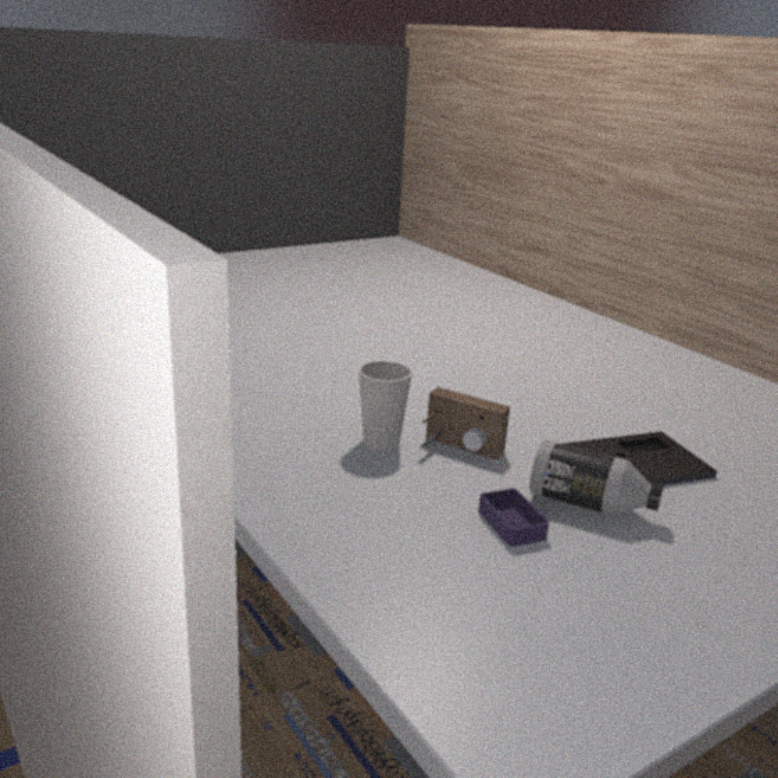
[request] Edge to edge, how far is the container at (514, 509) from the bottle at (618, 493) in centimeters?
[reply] About 1.8 cm
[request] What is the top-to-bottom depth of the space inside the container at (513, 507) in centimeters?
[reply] About 1.9 cm
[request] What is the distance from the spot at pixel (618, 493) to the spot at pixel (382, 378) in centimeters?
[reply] About 34.1 cm
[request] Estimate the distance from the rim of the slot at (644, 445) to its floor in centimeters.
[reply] About 0.9 cm
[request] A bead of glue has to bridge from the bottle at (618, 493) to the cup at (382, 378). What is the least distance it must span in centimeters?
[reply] About 18.4 cm
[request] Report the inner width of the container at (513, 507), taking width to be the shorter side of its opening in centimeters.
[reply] About 4.3 cm
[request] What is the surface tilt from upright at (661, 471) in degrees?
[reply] About 88°
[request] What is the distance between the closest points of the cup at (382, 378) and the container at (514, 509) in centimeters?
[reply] About 16.6 cm
